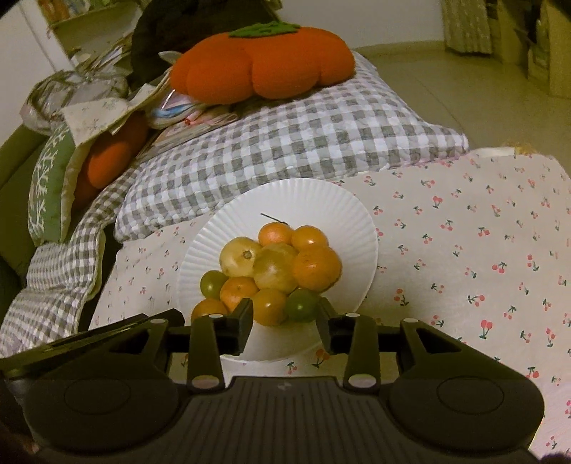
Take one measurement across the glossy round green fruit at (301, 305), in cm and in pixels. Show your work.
Physical size ≈ 2.6 cm
Opposite edges: (298, 321), (305, 289)
Size in pixels = sqrt((305 - 298)^2 + (321 - 289)^2) = 33 px
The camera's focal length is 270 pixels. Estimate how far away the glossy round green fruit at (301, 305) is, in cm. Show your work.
Depth = focal length * physical size / size in pixels = 270 * 2.6 / 33 = 21.3 cm
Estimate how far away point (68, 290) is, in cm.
38.7
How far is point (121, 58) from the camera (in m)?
0.872
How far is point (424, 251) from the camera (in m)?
0.243
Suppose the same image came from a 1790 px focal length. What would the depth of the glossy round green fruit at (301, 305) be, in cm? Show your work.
Depth = focal length * physical size / size in pixels = 1790 * 2.6 / 33 = 141.0 cm
